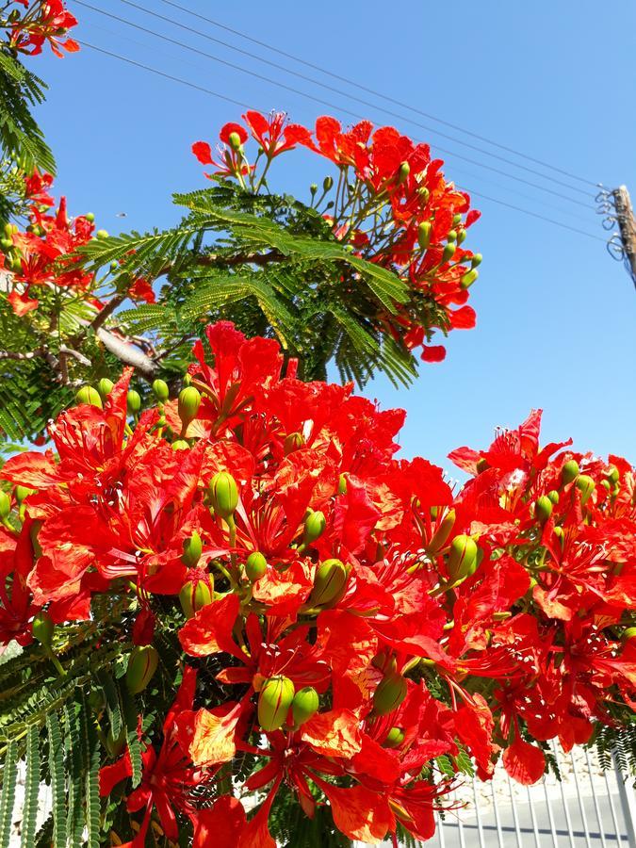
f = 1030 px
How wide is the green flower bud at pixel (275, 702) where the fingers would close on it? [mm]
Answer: About 15 mm
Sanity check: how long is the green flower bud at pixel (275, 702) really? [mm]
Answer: About 25 mm
